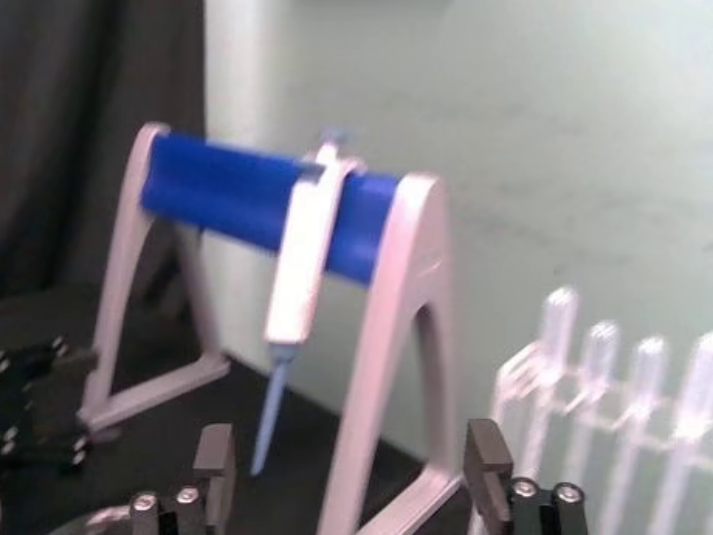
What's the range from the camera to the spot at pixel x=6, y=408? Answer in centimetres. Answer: 38.5 cm from the camera.
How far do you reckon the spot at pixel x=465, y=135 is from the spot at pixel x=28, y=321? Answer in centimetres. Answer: Best guess: 61.8 cm.
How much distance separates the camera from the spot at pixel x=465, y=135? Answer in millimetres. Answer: Roughly 803 mm.
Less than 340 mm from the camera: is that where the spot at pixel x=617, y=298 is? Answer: No
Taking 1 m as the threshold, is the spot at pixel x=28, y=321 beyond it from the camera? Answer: No
